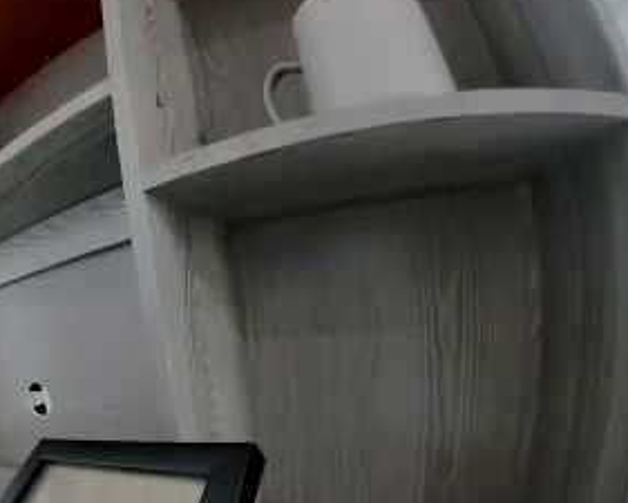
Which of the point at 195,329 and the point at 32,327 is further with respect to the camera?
the point at 32,327

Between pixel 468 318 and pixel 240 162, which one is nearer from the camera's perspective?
pixel 240 162

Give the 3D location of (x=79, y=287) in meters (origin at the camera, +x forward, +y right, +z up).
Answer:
(0.312, -0.250, -0.024)

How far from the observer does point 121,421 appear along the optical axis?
29.1 centimetres

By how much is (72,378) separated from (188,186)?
0.30 m

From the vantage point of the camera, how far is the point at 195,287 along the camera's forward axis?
203 mm

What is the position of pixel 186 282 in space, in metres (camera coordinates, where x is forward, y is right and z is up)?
(0.193, -0.074, -0.016)

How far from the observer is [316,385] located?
0.28m

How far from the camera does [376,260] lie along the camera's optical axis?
28.1cm

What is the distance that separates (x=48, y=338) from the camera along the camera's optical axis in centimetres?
31.3

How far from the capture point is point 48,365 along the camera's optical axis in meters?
0.31

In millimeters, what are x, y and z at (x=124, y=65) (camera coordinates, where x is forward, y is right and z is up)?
(176, -97, 114)

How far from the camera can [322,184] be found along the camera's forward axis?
224 mm

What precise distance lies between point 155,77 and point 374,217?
184 mm

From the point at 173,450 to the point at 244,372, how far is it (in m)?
0.17

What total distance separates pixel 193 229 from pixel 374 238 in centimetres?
14.0

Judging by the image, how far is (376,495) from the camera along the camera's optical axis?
25.6 centimetres

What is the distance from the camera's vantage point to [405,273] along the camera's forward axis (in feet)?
0.91

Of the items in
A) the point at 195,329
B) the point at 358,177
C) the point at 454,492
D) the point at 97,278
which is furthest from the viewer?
the point at 97,278

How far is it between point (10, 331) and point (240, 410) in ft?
1.15

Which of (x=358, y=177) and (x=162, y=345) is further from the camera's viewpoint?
(x=358, y=177)

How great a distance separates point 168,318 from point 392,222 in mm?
188

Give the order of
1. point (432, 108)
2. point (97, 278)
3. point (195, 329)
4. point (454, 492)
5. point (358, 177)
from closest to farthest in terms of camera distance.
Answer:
1. point (432, 108)
2. point (195, 329)
3. point (358, 177)
4. point (454, 492)
5. point (97, 278)
